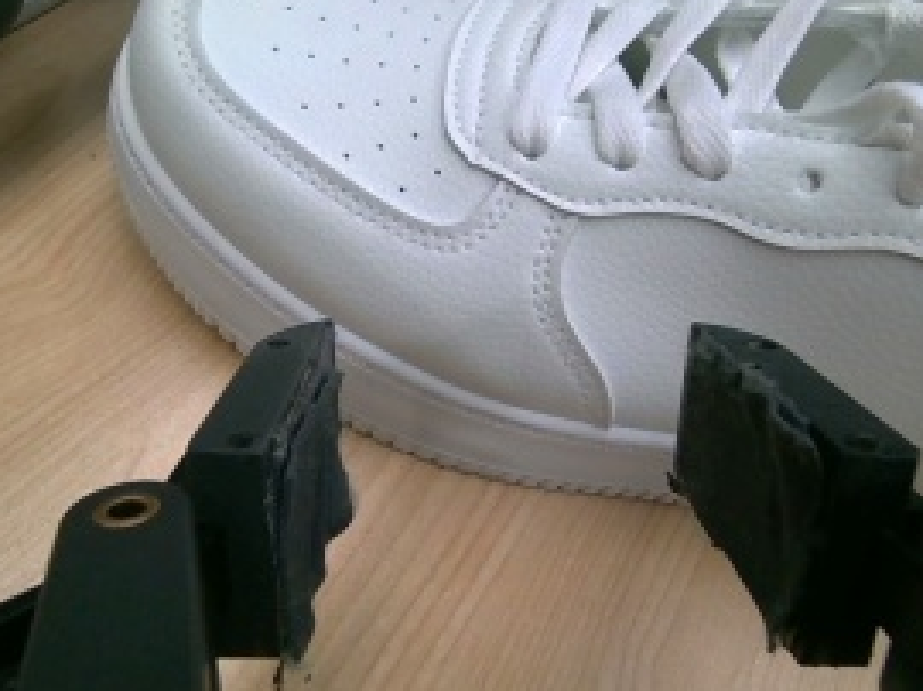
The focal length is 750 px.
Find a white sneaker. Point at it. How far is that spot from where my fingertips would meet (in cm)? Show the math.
Where the fingertips would meet: pixel (504, 382), depth ≈ 11.2 cm
White sneaker: pixel (405, 169), depth ≈ 14.0 cm
Forward = object depth − fingertip depth = 14.0 − 11.2 = 2.8 cm
Right of the fingertips ≈ -1.6 cm
Down from the fingertips ≈ -4.0 cm
Distance = √(forward² + right² + down²) = √(2.8² + (-1.6)² + (-4.0)²) = 5.1 cm
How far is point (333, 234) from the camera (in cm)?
14.2
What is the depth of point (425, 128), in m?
0.141
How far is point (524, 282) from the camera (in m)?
0.141
